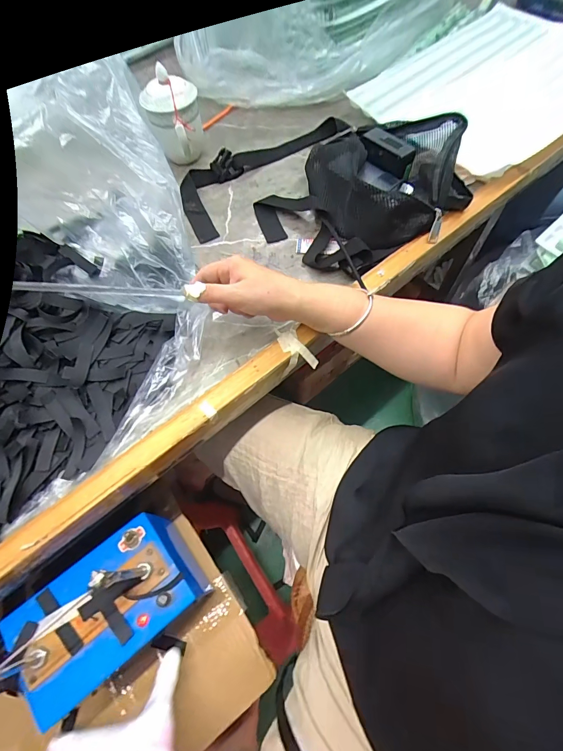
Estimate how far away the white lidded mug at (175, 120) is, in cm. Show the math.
Edges: (155, 66), (199, 156)
True size ~ 15.5 cm
Size in the image = sqrt((199 - 155)**2 + (156 - 66)**2) = 100 px
Focal length ~ 360 px
Distance = focal length * true size / size in the image = 360 * 15.5 / 100 = 55.8 cm
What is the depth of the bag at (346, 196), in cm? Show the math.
Edges: (182, 205), (473, 196)
True size ~ 42.6 cm
Size in the image = sqrt((473 - 182)**2 + (205 - 196)**2) = 291 px
Distance = focal length * true size / size in the image = 360 * 42.6 / 291 = 52.7 cm
